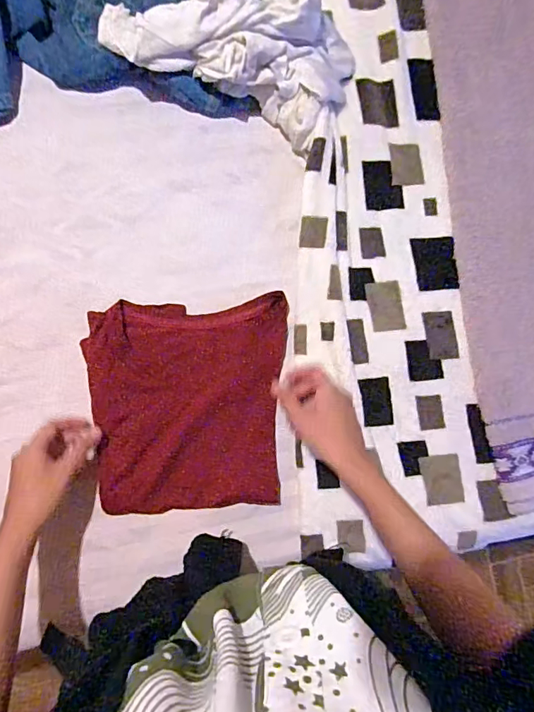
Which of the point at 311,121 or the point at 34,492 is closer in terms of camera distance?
the point at 34,492

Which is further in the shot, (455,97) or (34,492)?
(455,97)

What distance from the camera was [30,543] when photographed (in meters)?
0.401

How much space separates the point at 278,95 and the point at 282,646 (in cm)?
53.4

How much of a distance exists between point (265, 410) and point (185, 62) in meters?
0.389

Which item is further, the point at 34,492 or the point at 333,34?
the point at 333,34

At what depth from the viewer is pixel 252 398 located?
0.539 meters

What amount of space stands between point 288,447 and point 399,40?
0.519m

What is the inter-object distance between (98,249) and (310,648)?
45.3 centimetres

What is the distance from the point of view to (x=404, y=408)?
0.558 metres

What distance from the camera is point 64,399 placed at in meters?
0.510

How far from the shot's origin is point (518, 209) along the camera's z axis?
606 mm

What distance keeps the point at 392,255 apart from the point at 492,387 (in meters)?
0.199

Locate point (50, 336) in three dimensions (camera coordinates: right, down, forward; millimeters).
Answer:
(-244, -22, 517)

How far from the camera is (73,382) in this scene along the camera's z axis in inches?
20.22

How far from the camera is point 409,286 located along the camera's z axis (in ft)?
1.888

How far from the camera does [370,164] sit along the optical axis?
1.899 feet

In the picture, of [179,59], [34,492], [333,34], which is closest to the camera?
[34,492]

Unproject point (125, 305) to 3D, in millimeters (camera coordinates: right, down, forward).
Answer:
(-158, -55, 515)

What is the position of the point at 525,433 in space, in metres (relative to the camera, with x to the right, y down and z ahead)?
(0.307, 0.093, 0.562)

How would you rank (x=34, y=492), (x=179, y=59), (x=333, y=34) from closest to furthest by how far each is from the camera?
(x=34, y=492), (x=179, y=59), (x=333, y=34)

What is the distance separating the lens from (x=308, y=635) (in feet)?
0.817

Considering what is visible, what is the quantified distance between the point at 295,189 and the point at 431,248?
0.594ft
